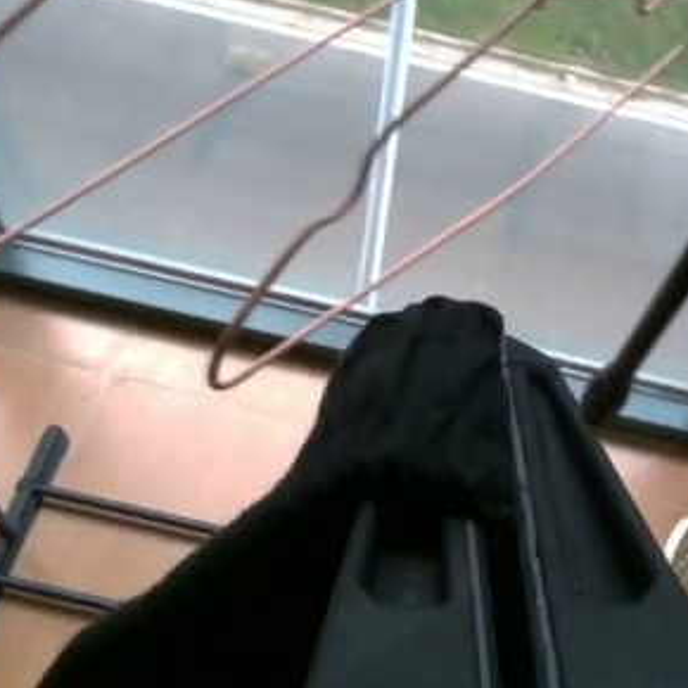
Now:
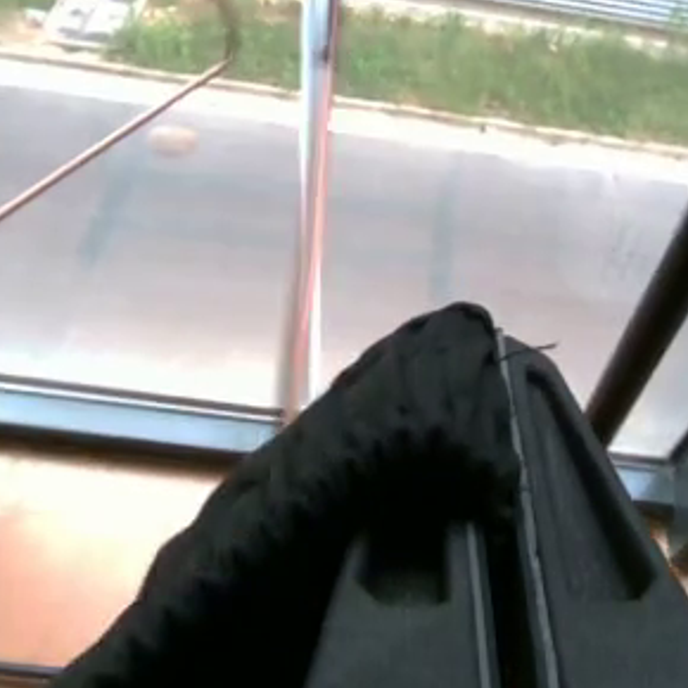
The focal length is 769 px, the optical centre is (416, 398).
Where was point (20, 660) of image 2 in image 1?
[126, 501]
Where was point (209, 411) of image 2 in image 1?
[295, 306]
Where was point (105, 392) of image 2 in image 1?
[207, 280]
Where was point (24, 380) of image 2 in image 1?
[136, 262]
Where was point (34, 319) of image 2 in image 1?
[154, 206]
